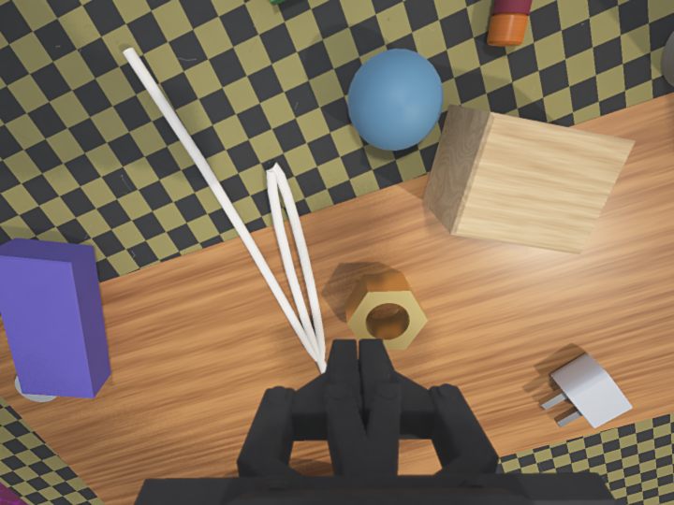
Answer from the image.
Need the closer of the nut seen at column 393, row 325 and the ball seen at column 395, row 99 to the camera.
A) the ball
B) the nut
A
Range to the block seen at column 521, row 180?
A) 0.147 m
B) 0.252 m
A
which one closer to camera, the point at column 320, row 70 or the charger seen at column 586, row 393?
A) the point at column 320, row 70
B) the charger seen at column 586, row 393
A
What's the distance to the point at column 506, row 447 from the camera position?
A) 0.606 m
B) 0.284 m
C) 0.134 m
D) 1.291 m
B
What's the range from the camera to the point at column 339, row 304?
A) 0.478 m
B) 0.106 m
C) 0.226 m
C
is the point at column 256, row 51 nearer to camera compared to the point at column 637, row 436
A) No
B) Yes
B
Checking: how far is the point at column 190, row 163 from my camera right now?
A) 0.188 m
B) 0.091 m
A
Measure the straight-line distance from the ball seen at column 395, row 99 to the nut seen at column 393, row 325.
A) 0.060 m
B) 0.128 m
B
